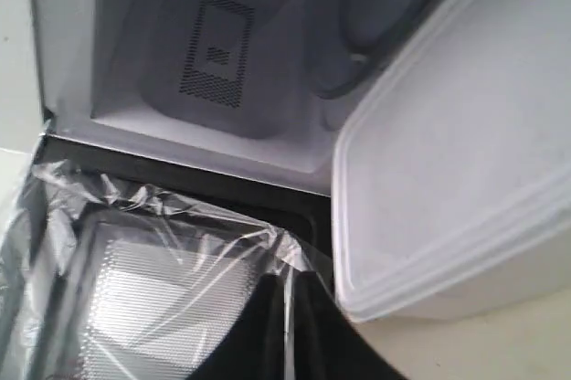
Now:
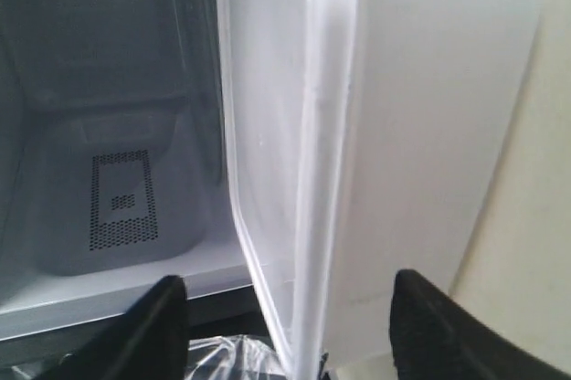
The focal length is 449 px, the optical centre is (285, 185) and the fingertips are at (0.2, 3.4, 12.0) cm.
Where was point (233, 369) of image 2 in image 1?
[267, 251]
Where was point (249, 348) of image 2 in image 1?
[286, 242]
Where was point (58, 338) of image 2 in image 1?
[146, 166]
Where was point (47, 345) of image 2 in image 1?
[137, 169]
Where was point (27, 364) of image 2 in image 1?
[116, 178]
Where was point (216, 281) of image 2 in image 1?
[281, 177]
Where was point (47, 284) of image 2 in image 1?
[147, 114]
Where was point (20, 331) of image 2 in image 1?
[117, 145]
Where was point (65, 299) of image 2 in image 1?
[159, 135]
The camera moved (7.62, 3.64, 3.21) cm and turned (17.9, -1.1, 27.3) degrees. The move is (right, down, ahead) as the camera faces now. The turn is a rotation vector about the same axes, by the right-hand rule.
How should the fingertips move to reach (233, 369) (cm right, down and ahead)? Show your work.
Same point in image 1: (267, 251)
Lens distortion: small
Corrected for the turn = (267, 251) rotated by (-17.9, 1.1, -27.3) degrees = (345, 400)
Parallax in x = 345 - 233 = 112 px
Pixels from centre = 345 - 285 = 60 px
Depth = (focal length * move right - pixels from centre * move ahead) / parallax = (449 * 7.62 - 60 * 3.21) / 112 = (3421.38 - 192.6) / 112 = 3228.78 / 112 = 28.8 cm
Right of the camera = (x - centre x) * depth / focal length = (233 - 285) * 28.8 / 449 = -3.3 cm
Down from the camera = (y - centre y) * depth / focal length = (369 - 185) * 28.8 / 449 = 11.8 cm
Offset = (right, down, depth) - fingertips = (-3.3, 11.8, 28.8) - (0.2, 3.4, 12.0) = (-3.5, 8.4, 16.8) cm
Between the fingers? no
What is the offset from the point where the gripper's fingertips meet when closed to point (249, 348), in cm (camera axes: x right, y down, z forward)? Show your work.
Same point in image 1: (286, 242)
Lens distortion: small
Corrected for the turn = (286, 242) rotated by (-17.9, 1.1, -27.3) degrees = (358, 380)
Parallax in x = 358 - 249 = 109 px
Pixels from centre = 358 - 285 = 73 px
Depth = (focal length * move right - pixels from centre * move ahead) / parallax = (449 * 7.62 - 73 * 3.21) / 109 = (3421.38 - 234.33) / 109 = 3187.05 / 109 = 29.2 cm
Right of the camera = (x - centre x) * depth / focal length = (249 - 285) * 29.2 / 449 = -2.3 cm
Down from the camera = (y - centre y) * depth / focal length = (348 - 185) * 29.2 / 449 = 10.6 cm
Offset = (right, down, depth) - fingertips = (-2.3, 10.6, 29.2) - (0.2, 3.4, 12.0) = (-2.5, 7.2, 17.2) cm
Between the fingers? no
